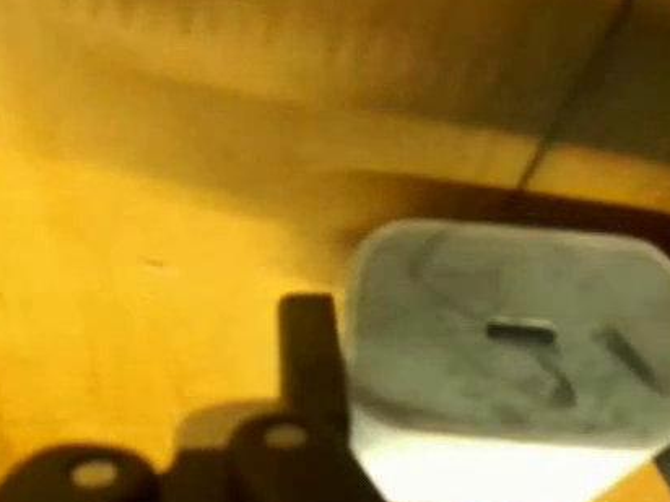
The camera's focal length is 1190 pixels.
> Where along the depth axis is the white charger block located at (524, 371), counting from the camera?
5.7 inches, roughly.
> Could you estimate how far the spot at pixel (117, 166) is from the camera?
Around 6.1 inches.
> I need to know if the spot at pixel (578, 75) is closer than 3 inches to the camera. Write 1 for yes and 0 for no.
0
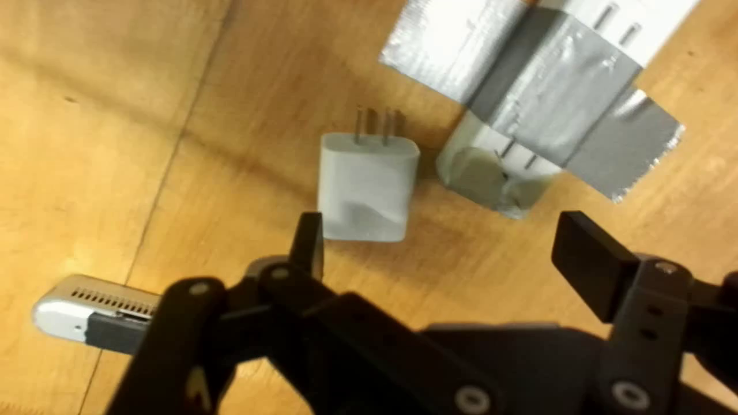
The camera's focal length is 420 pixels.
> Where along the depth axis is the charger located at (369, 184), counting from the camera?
6.9 inches, roughly.
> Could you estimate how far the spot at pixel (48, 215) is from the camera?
Around 7.9 inches.
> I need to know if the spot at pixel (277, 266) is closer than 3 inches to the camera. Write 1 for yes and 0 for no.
0
